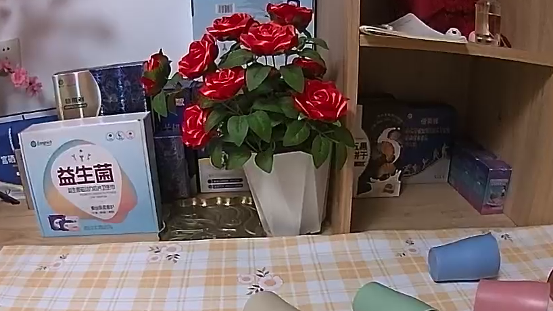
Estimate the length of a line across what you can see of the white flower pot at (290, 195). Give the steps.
Actual size ≈ 13.4 cm
Edges: (253, 198), (327, 189)
Size in the image = sqrt((327 - 253)^2 + (198 - 189)^2) = 75 px
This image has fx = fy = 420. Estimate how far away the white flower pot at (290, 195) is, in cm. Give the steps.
Distance = focal length * actual size / size in the image = 420 * 13.4 / 75 = 75.0 cm
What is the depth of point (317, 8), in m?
0.829
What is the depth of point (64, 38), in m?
0.896
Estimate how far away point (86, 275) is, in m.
0.640
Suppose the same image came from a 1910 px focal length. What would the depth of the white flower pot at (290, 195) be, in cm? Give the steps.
Distance = focal length * actual size / size in the image = 1910 * 13.4 / 75 = 341.3 cm
